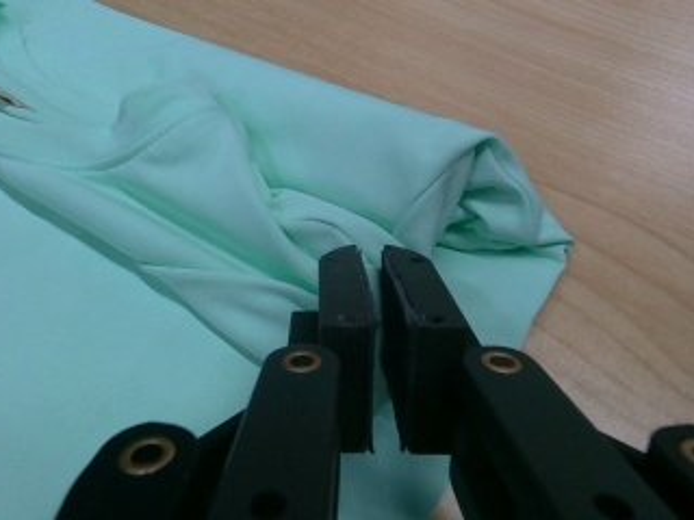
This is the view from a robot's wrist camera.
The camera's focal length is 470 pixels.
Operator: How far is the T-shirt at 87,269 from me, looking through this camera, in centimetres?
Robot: 10.5
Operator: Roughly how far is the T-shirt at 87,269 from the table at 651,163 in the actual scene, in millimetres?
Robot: 156
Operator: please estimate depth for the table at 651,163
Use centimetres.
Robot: 14.2
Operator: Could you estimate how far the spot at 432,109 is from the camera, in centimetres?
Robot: 15.7
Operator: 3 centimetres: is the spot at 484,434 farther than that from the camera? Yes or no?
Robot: Yes.
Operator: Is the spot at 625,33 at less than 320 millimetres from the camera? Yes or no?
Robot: Yes.
